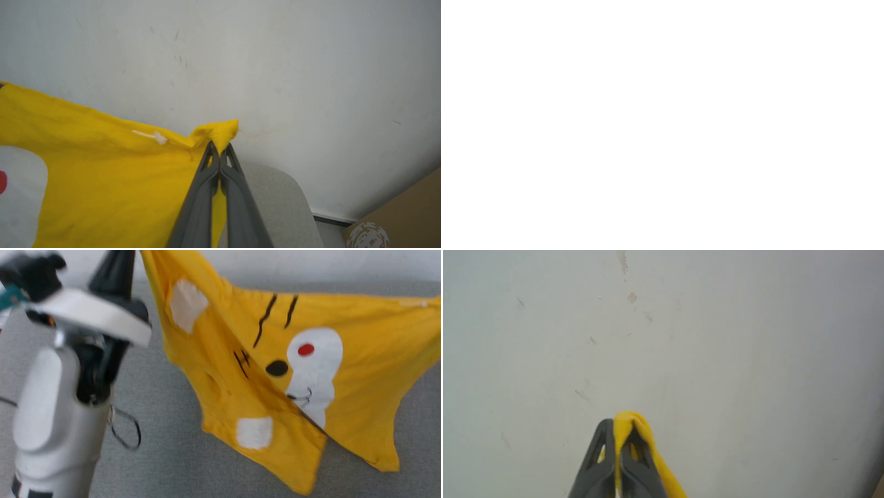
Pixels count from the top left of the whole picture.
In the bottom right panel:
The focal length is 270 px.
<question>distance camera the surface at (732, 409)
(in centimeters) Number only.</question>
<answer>57.6</answer>
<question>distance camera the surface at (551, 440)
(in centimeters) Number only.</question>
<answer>43.5</answer>
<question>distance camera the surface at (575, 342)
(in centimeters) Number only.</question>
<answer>42.4</answer>
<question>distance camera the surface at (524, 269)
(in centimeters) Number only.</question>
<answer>37.4</answer>
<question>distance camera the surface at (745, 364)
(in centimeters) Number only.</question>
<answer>56.8</answer>
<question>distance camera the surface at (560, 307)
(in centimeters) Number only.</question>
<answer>40.5</answer>
